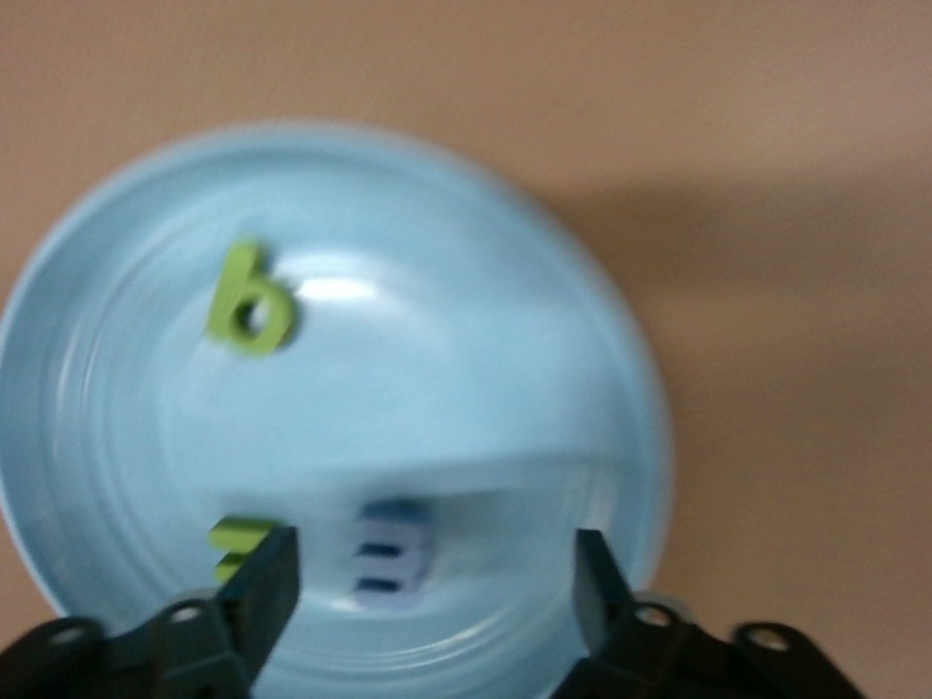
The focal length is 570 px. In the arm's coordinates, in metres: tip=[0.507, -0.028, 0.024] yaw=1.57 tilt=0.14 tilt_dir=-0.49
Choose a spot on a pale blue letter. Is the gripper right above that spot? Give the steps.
Pale blue letter: pixel (386, 548)
Spot straight below the gripper: (444, 525)
Offset right in the image ≈ -0.020 m
Offset up in the image ≈ -0.007 m
Image right, in the arm's axes = (cos(yaw), sin(yaw)) = (cos(1.57), sin(1.57)) = (0.001, 1.000)
Image up, in the arm's axes = (-sin(yaw), cos(yaw)) = (-1.000, 0.001)
Move = offset right × image right + offset up × image up = -0.020 × (0.001, 1.000) + (-0.007) × (-1.000, 0.001) = (0.007, -0.020) m
New position = tip + move = (0.507, -0.028) + (0.007, -0.020) = (0.514, -0.048) m
Length of the move = √(0.007² + (-0.020)²) = 0.021 m
Lined up (within 0.02 m)? 0.021 ≥ 0.02, so no
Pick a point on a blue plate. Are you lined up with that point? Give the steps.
Blue plate: pixel (583, 337)
Spot straight below the gripper: (444, 525)
Offset right in the image ≈ 0.042 m
Offset up in the image ≈ 0.067 m
Image right, in the arm's axes = (cos(yaw), sin(yaw)) = (cos(1.57), sin(1.57)) = (0.001, 1.000)
Image up, in the arm's axes = (-sin(yaw), cos(yaw)) = (-1.000, 0.001)
Move = offset right × image right + offset up × image up = 0.042 × (0.001, 1.000) + 0.067 × (-1.000, 0.001) = (-0.067, 0.042) m
New position = tip + move = (0.507, -0.028) + (-0.067, 0.042) = (0.440, 0.014) m
Length of the move = √((-0.067)² + 0.042²) = 0.079 m
Lined up (within 0.02 m)? 0.079 ≥ 0.02, so no
